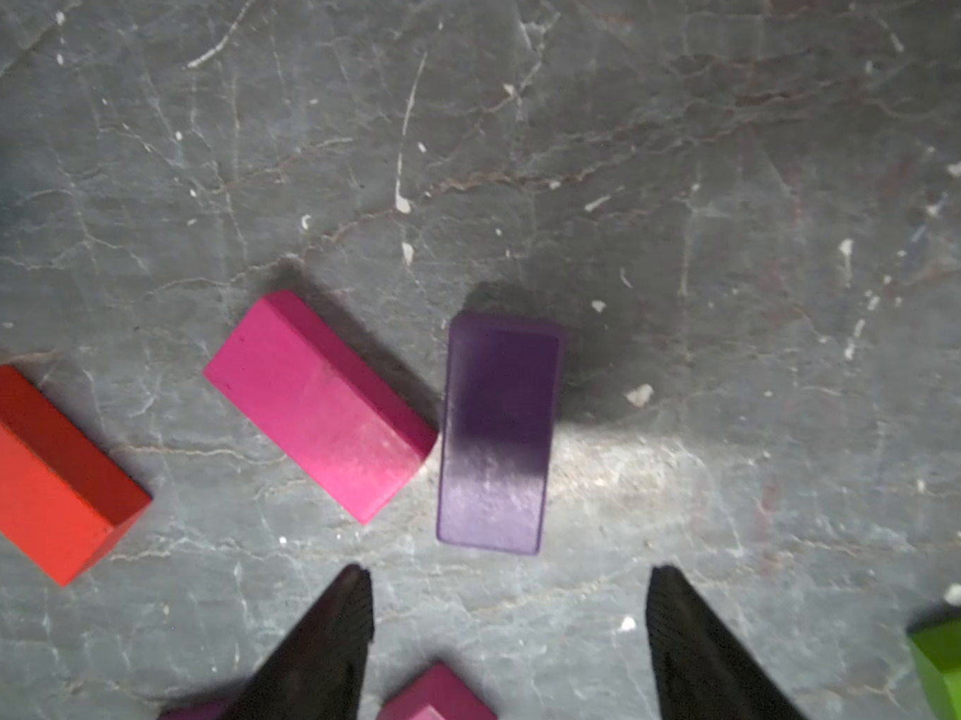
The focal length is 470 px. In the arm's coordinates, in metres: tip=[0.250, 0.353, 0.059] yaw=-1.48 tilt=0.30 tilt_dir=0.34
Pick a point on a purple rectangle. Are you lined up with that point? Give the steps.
Purple rectangle: pixel (500, 430)
Going straight down, the gripper lands at: (532, 490)
Gap right in the picture ≈ -0.010 m
Gap up in the picture ≈ 0.016 m
Picture right, in the arm's axes = (cos(yaw), sin(yaw)) = (cos(-1.48), sin(-1.48)) = (0.091, -0.996)
Picture up, in the arm's axes = (-sin(yaw), cos(yaw)) = (0.996, 0.091)
Move = gap right × picture right + gap up × picture up = -0.010 × (0.091, -0.996) + 0.016 × (0.996, 0.091) = (0.015, 0.011) m
New position = tip + move = (0.250, 0.353) + (0.015, 0.011) = (0.265, 0.364) m
Distance to move = √(0.015² + 0.011²) = 0.019 m
Lined up (within 0.02 m)? 0.019 < 0.02, so yes
